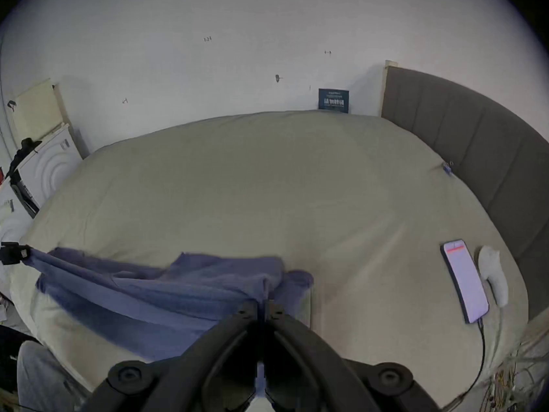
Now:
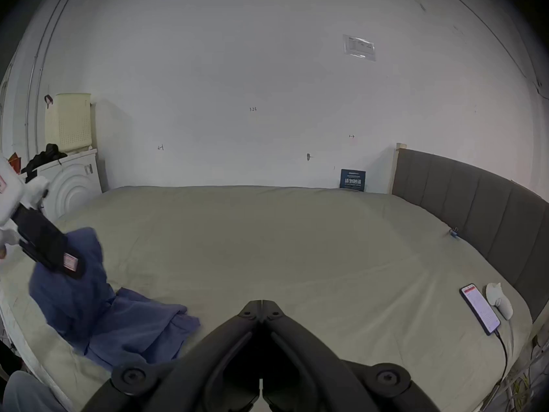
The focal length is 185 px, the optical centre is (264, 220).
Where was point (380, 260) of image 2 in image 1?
[331, 193]
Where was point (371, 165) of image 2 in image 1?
[356, 84]
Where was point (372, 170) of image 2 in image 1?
[357, 89]
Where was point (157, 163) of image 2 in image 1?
[126, 117]
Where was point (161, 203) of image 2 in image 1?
[126, 155]
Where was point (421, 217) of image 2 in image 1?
[408, 144]
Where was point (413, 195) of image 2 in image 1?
[403, 119]
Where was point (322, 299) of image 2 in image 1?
[234, 241]
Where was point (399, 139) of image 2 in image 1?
[388, 57]
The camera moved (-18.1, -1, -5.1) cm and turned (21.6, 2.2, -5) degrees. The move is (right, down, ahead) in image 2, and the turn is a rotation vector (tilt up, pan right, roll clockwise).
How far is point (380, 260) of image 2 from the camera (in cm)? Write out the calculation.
Match in image 1: (331, 193)
Lens distortion: too large to triangulate
Depth ≈ 41.6 cm
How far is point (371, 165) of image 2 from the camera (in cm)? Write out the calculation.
Match in image 1: (356, 84)
Lens distortion: too large to triangulate
Depth ≈ 104.8 cm
